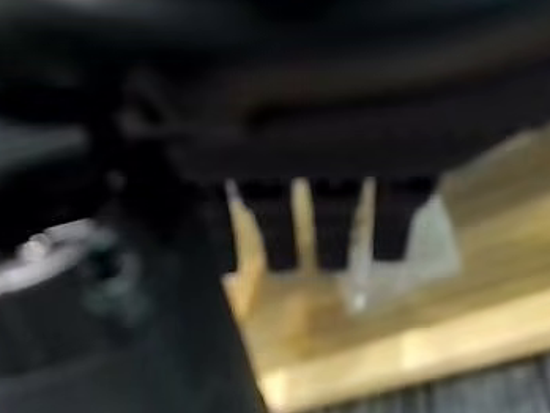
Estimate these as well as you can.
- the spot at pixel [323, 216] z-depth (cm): 11.8
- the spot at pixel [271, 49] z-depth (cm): 4.8
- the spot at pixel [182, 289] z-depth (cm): 5.9
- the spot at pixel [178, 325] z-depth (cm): 5.7
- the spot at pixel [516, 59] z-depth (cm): 4.7
